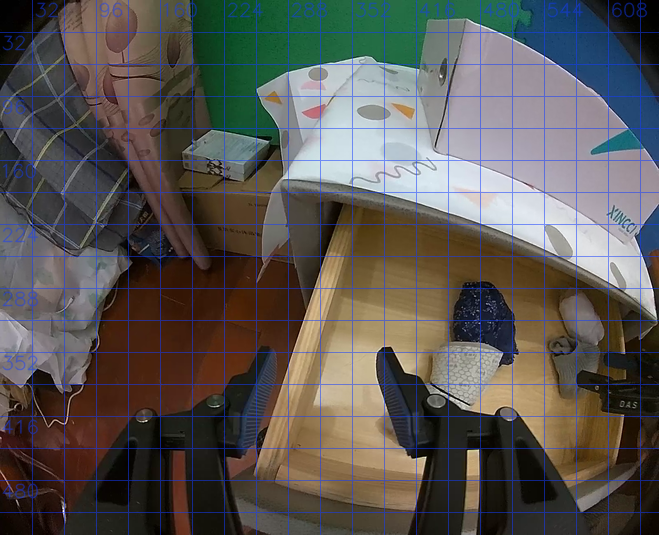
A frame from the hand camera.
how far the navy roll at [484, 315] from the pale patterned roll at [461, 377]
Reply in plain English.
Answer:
Straight-line distance, the navy roll at [484, 315] to the pale patterned roll at [461, 377]: 7.4 cm.
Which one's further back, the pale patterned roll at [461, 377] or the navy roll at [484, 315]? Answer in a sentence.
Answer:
Between the pale patterned roll at [461, 377] and the navy roll at [484, 315], the greater distance from the camera belongs to the navy roll.
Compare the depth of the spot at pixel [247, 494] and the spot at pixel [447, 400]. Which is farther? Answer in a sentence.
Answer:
Of the spot at pixel [247, 494] and the spot at pixel [447, 400], the more remote from the camera is the spot at pixel [247, 494].
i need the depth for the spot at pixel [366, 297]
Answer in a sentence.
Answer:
The camera sees the spot at pixel [366, 297] at a depth of 26.0 cm.
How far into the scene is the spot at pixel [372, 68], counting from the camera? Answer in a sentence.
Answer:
From where the picture was taken, the spot at pixel [372, 68] is about 25.8 cm away.
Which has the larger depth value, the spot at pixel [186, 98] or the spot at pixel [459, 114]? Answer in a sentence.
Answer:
When the spot at pixel [186, 98] and the spot at pixel [459, 114] are compared by camera distance, the farther is the spot at pixel [186, 98].
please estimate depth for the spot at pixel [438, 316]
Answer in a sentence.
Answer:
Relative to the camera, the spot at pixel [438, 316] sits at a depth of 24.9 cm.
